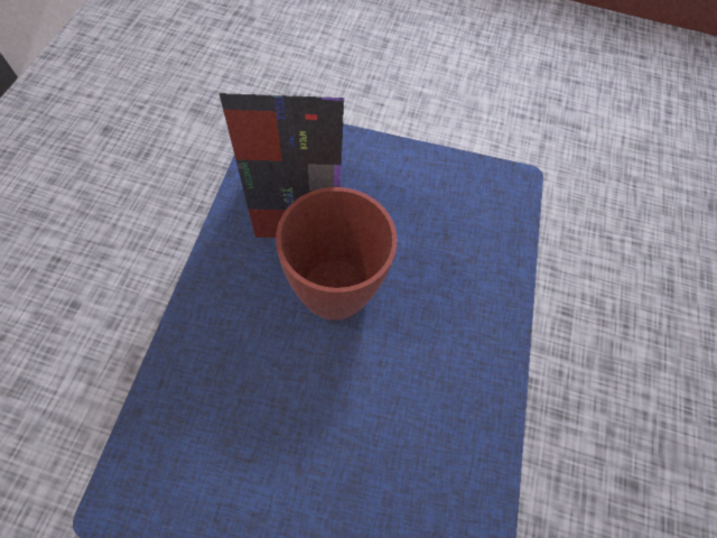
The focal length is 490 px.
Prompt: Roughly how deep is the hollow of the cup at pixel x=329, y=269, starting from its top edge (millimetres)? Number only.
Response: 94

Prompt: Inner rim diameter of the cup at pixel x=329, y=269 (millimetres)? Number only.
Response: 85

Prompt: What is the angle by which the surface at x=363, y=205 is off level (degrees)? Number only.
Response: 87

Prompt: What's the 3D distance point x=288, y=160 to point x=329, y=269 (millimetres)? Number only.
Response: 125

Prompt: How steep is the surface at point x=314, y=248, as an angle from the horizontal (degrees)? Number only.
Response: 78

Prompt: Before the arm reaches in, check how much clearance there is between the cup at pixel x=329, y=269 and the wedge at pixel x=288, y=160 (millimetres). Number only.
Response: 8

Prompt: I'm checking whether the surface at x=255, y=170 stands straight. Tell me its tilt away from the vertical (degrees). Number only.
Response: 0

